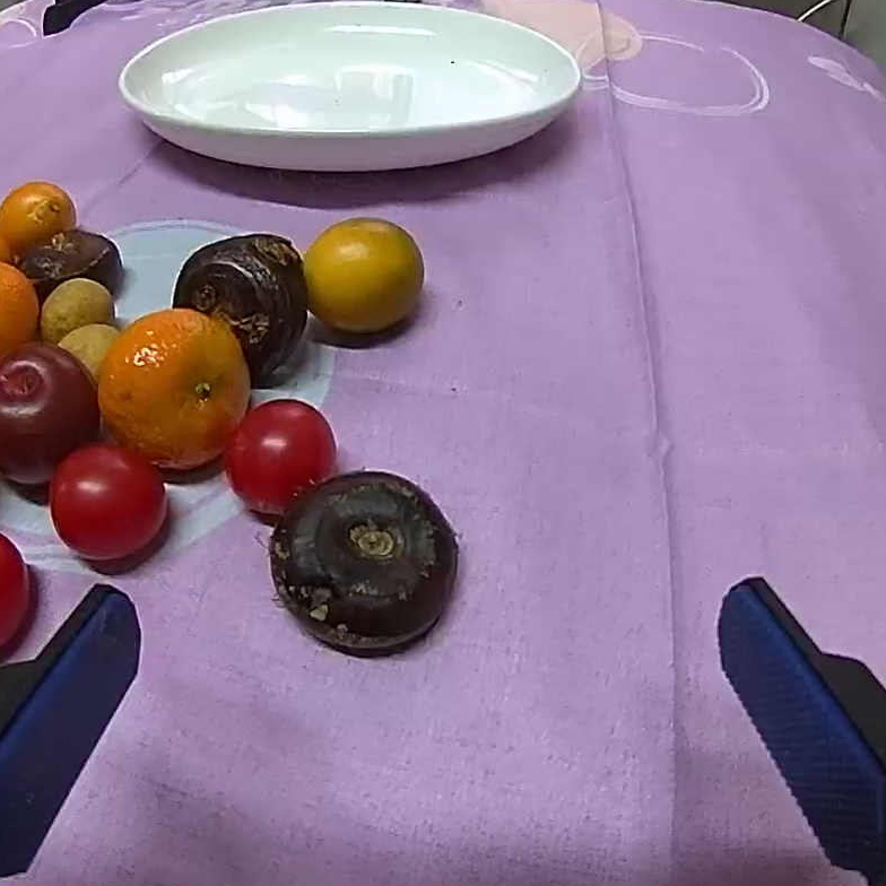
Q1. If the gripper fingers can only open to 3cm, is the dark round fruit at (363, 552) too wide to fit between them?
(1) No (2) Yes
A1. 2

Q2. In the wrist camera image, does the white plate at (363, 83) need to be moved right or left to be at the orange fruit at (174, 373)?
(1) left (2) right
A2. 1

Q3. The white plate at (363, 83) stays put while the dark round fruit at (363, 552) is moved to it. Is that move closer to the camera or farther from the camera?
(1) farther (2) closer
A3. 1

Q4. In the image, does the orange fruit at (174, 373) appear up or down from the white plate at (363, 83)?
(1) down (2) up
A4. 1

Q5. i want the dark round fruit at (363, 552) where the orange fruit at (174, 373) is. how far left/right, up/down and forward/back in camera terms?
(1) left: 5.1cm / down: 4.0cm / forward: 1.9cm (2) left: 5.1cm / up: 4.0cm / forward: 1.9cm (3) right: 5.1cm / up: 4.0cm / forward: 1.9cm (4) right: 5.1cm / down: 4.0cm / forward: 1.9cm
A5. 2

